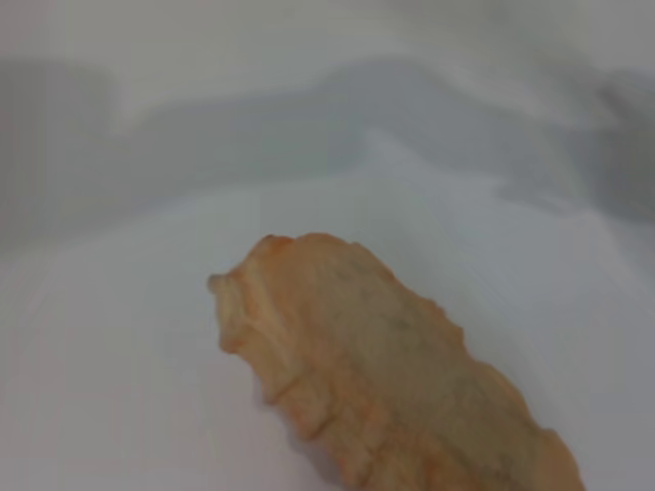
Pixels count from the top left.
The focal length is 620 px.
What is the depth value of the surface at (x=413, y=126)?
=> Along the camera's viewing axis, the surface at (x=413, y=126) is 32.6 cm out.
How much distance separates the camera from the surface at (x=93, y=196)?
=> The estimated depth of the surface at (x=93, y=196) from the camera is 25.8 cm.
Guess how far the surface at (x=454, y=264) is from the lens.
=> The depth of the surface at (x=454, y=264) is 26.9 cm.
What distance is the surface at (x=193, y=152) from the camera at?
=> Measured from the camera, the surface at (x=193, y=152) is 28.4 cm away.
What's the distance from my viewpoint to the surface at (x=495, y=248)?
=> The surface at (x=495, y=248) lies at roughly 28.0 cm from the camera.
